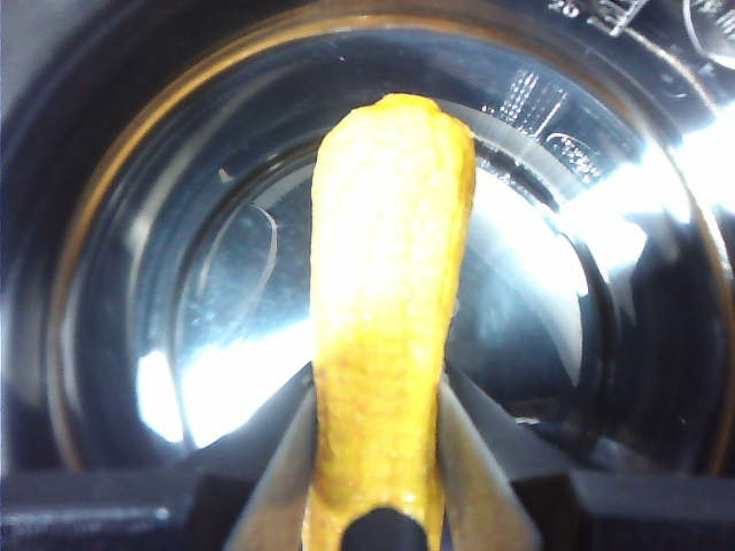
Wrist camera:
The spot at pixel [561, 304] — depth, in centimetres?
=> Close to 17.3 cm.
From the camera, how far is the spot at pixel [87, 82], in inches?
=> Looks like 4.9 in.
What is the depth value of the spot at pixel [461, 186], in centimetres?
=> Estimated at 11.4 cm.
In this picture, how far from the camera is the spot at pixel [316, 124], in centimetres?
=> Maybe 16.2 cm.
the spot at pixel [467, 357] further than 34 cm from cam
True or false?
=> false
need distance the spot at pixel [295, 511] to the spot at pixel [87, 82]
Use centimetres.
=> Somewhere around 10.9 cm.
